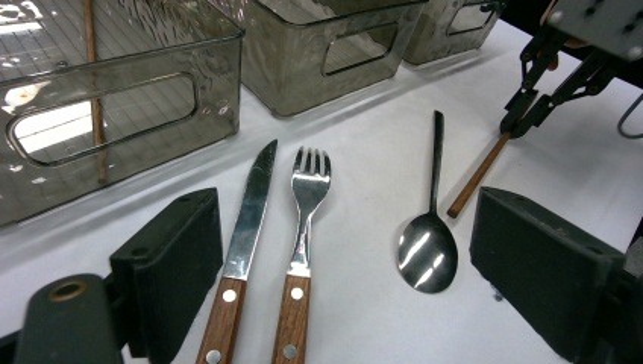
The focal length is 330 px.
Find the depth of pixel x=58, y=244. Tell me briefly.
The camera's distance to pixel x=58, y=244 comes out to 16.6 cm.
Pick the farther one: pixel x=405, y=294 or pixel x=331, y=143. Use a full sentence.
Between pixel x=405, y=294 and pixel x=331, y=143, the more distant from the lens is pixel x=331, y=143.
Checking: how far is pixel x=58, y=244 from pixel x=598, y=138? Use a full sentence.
Taking depth into account, pixel x=58, y=244 and pixel x=598, y=138 are 46.1 cm apart.
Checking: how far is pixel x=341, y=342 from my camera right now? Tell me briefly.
Pixel x=341, y=342 has a depth from the camera of 16.3 cm.
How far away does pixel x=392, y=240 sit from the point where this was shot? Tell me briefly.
By my estimate, pixel x=392, y=240 is 20.8 cm from the camera.
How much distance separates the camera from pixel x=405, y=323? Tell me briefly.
Pixel x=405, y=323 sits 17.5 cm from the camera.
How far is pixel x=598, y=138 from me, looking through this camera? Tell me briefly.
Pixel x=598, y=138 is at a depth of 33.9 cm.
